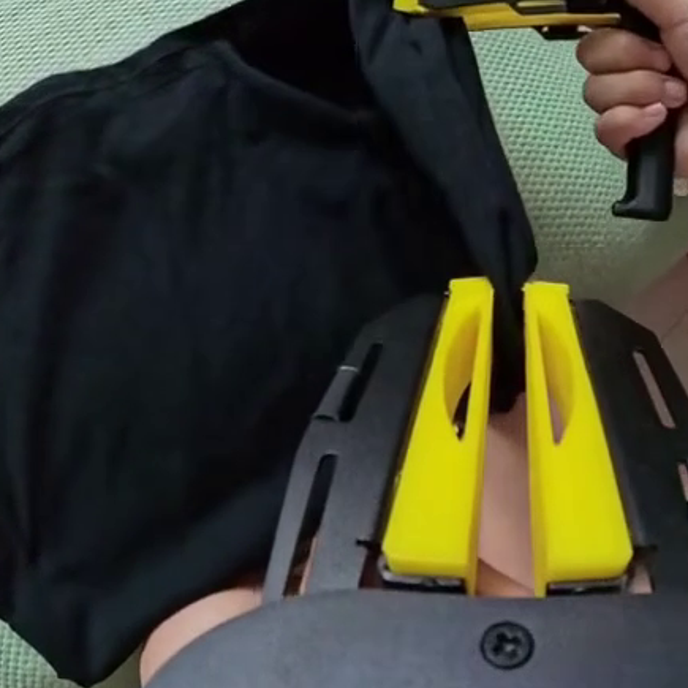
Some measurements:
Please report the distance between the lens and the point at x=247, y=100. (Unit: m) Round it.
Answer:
0.26 meters
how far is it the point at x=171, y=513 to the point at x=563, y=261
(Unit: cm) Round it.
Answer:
29 centimeters
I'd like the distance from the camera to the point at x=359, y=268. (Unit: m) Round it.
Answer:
0.25 meters
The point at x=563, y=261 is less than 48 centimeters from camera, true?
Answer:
Yes
